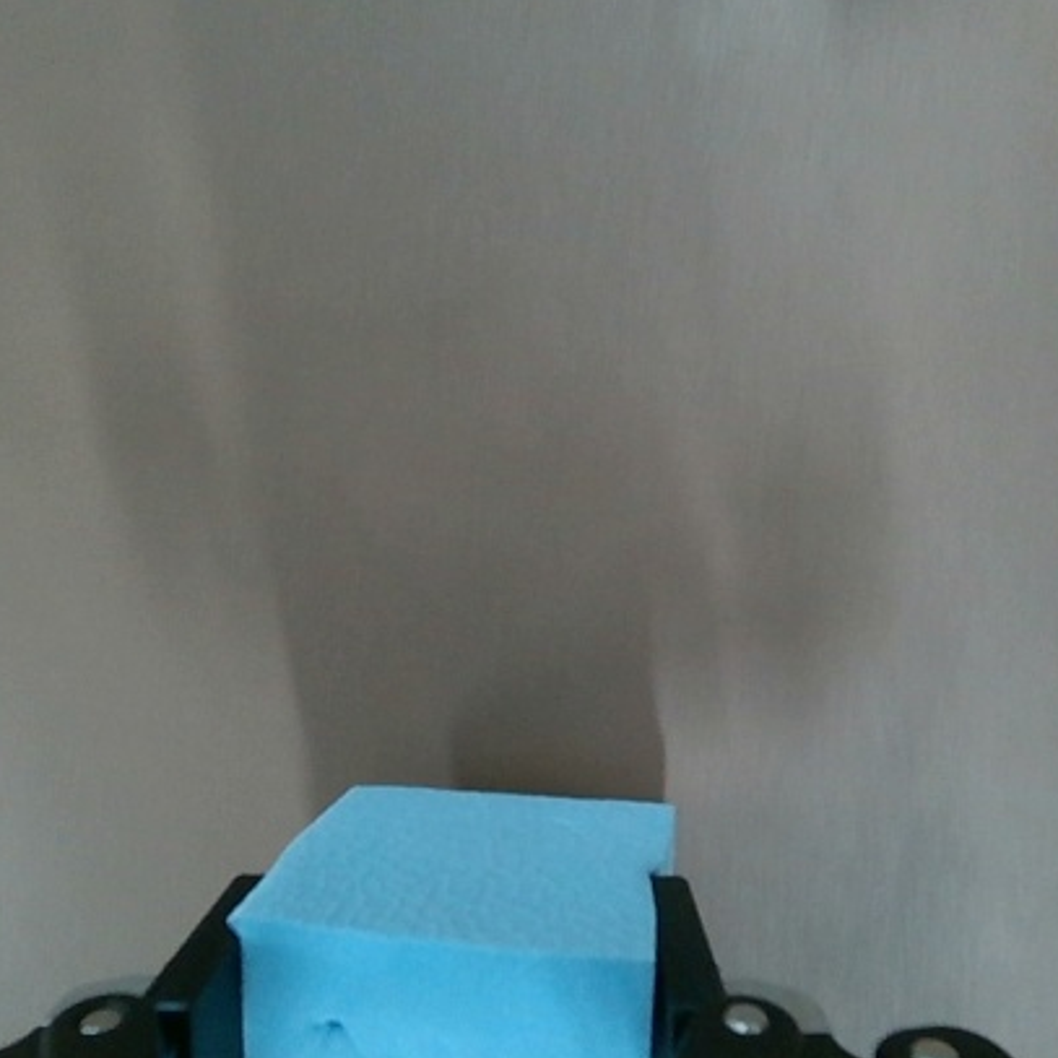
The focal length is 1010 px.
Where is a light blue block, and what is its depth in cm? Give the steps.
Position in the image: (451, 944)
Opposite edges: (244, 986), (649, 1008)
Span in the image = sqrt((649 - 244)**2 + (1008 - 986)**2) = 406 px
Real span ~ 5.3 cm
Depth = focal length * real span / span in the image = 1010 * 5.3 / 406 = 13.2 cm
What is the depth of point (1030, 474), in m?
0.166
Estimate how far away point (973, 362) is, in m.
0.165
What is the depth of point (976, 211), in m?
0.161
